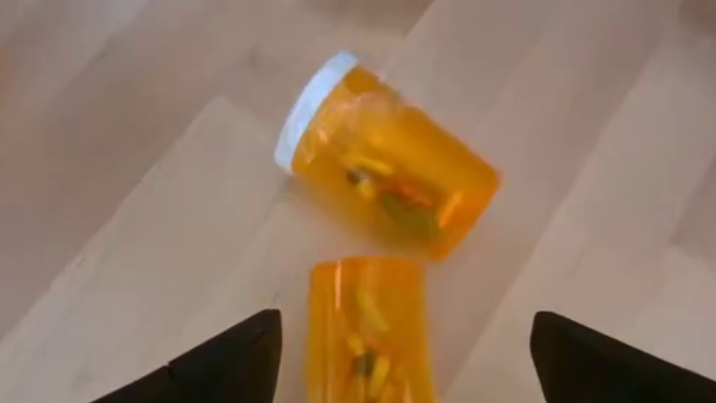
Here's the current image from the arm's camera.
> Planning a pinch grasp on the orange bottle near (386,167): how wide is it? I need it in millimetres. No need to be exact.
69
> I want to know how far the white cap near (340,63) is from the camera. I need it in millimetres. No need to be exact.
145
